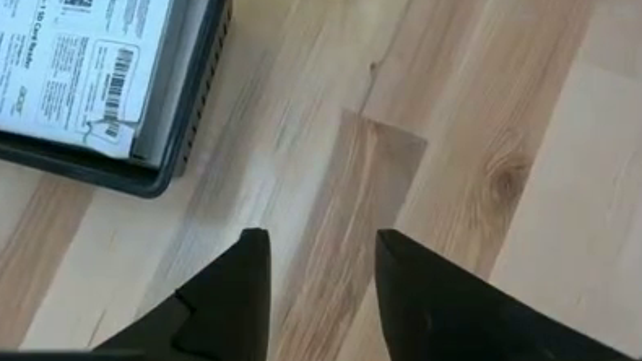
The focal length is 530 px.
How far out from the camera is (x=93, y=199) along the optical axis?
24.0 cm

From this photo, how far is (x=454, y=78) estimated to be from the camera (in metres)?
0.24

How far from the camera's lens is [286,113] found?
0.793ft

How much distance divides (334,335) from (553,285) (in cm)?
9.2

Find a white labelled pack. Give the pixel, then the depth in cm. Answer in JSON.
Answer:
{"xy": [47, 28], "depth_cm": 21.4}

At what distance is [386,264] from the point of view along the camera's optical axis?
98 mm

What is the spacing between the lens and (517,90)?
0.24 metres

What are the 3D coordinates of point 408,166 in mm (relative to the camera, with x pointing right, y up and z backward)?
(38, 6, -235)

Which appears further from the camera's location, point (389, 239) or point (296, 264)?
point (296, 264)

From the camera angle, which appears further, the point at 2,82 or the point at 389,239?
the point at 2,82

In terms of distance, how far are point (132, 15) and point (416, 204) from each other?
0.14 m

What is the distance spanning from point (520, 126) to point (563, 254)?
5.6 centimetres

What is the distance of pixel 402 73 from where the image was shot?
242mm

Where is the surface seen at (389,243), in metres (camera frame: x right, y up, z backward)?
(0.012, -0.012, -0.100)

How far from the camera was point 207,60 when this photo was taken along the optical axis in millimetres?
203

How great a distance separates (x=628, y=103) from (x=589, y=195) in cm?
4.4

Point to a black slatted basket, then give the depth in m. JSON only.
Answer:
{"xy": [194, 109], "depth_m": 0.208}

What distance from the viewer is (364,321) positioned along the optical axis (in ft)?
0.74
